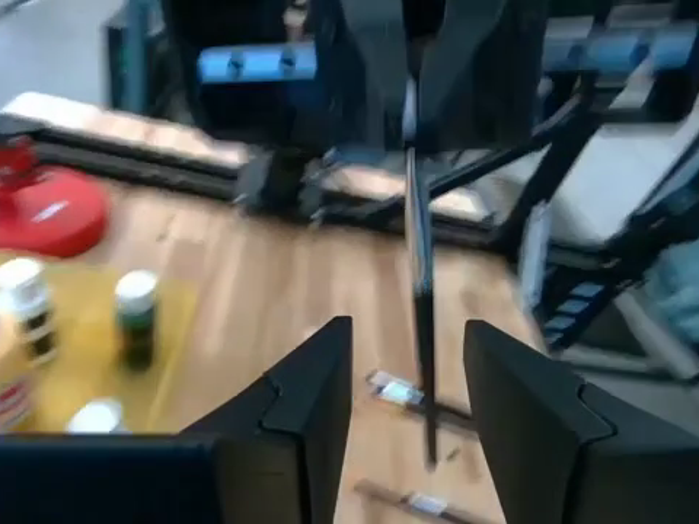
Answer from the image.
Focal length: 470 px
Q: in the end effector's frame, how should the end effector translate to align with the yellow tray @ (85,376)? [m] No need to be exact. left by 0.26 m, down by 0.18 m
